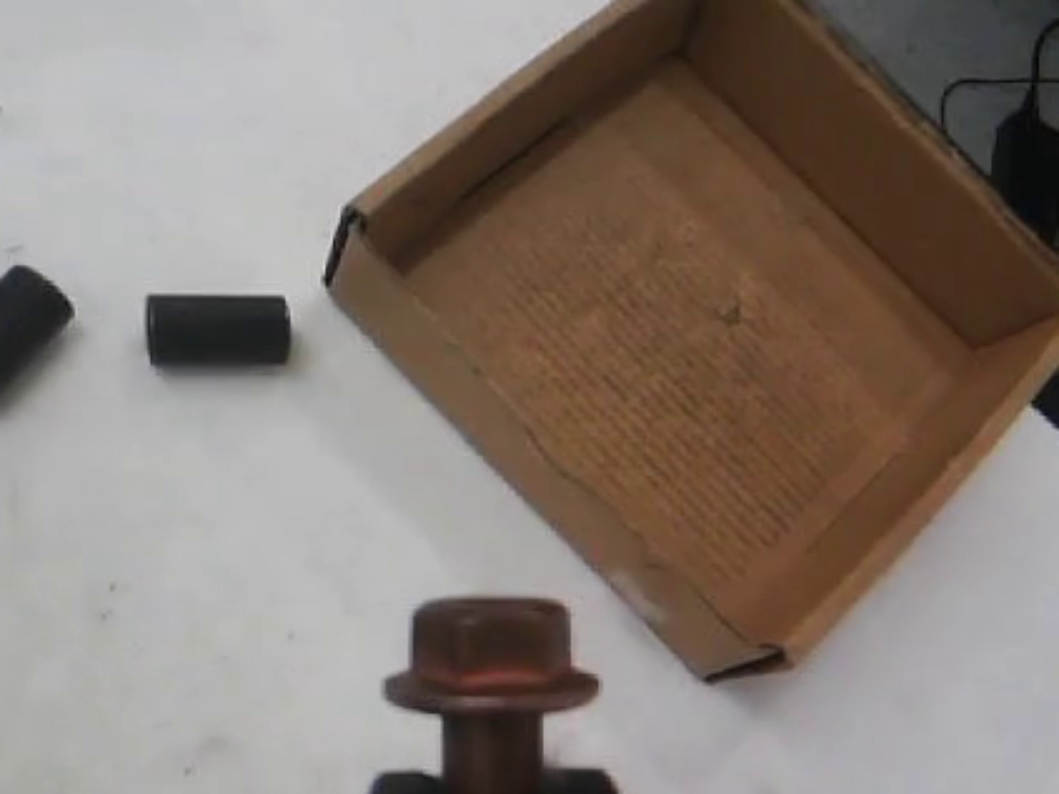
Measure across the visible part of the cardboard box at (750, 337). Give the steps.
Physical size: about 15.5 cm
Opposite edges: (499, 86), (931, 518)
Size in the image = sqrt((931 - 499)^2 + (518 - 86)^2) = 611 px
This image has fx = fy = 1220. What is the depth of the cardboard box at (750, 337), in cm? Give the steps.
Distance from the camera = focal length * physical size / size in the image = 1220 * 15.5 / 611 = 30.9 cm
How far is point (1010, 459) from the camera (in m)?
0.376
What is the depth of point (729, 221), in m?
0.371
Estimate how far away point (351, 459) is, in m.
0.315
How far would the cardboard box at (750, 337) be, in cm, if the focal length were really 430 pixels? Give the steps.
Distance from the camera = focal length * physical size / size in the image = 430 * 15.5 / 611 = 10.9 cm
